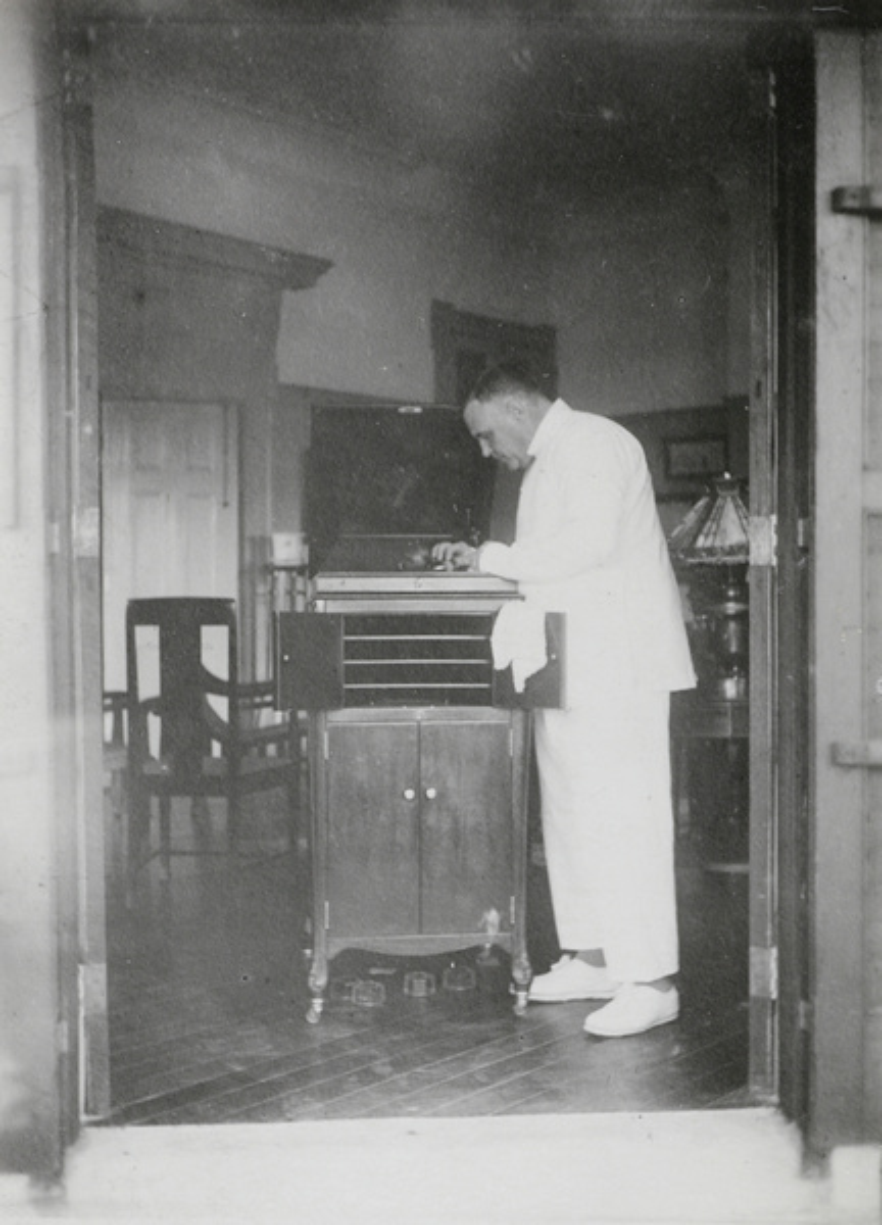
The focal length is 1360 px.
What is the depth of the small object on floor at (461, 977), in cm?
414.1
